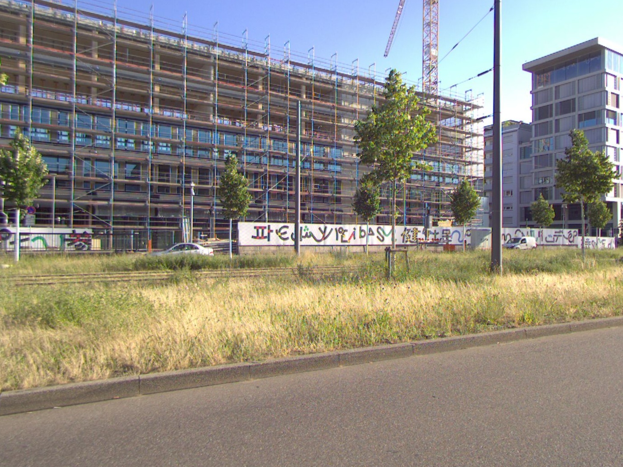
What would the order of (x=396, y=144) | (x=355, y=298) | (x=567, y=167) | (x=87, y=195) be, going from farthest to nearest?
(x=87, y=195)
(x=567, y=167)
(x=396, y=144)
(x=355, y=298)

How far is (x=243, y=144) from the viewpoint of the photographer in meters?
46.2

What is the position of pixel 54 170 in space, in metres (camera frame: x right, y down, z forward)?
(-21.40, -5.07, 38.02)

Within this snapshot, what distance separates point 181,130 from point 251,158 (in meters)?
8.31

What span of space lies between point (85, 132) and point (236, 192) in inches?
942

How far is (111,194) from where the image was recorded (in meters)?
41.9

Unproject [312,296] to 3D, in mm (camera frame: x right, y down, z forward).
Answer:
(37, 1203, 8878)

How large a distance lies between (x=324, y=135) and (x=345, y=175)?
6026 millimetres

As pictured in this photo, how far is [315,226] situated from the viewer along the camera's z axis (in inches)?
1758

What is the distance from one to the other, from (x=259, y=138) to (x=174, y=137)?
948 cm

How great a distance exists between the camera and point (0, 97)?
123 feet

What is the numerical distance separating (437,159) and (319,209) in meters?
19.2

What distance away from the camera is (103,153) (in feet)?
136

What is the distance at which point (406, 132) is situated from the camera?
12.2 meters

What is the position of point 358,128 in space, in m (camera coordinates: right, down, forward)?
(1.39, -2.97, 13.08)

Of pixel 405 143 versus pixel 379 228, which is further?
pixel 379 228

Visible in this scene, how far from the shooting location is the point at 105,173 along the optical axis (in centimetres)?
3995

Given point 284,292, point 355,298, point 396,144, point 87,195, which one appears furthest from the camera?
point 87,195

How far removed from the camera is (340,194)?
179 ft

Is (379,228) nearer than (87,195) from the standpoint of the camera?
No

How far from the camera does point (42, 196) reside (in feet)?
129

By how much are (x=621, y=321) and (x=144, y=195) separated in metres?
41.5
